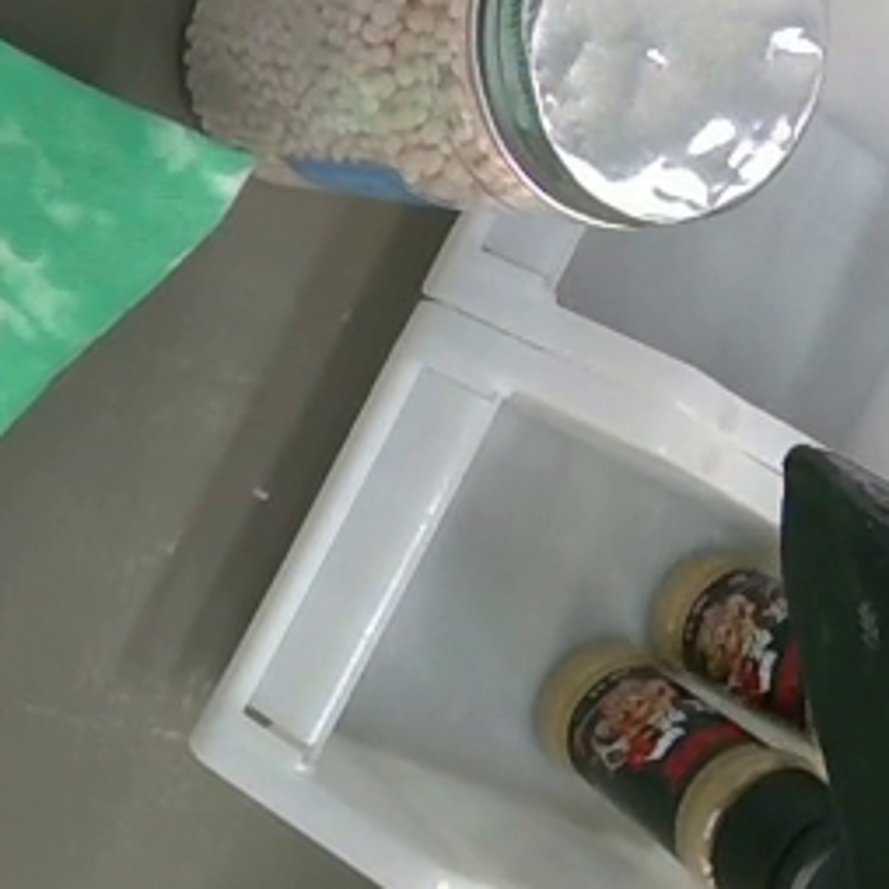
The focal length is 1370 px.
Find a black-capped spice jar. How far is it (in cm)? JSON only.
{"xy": [736, 806], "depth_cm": 31.5}
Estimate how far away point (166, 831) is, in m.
0.346
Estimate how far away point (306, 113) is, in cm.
26.3
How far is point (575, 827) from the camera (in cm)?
39.2
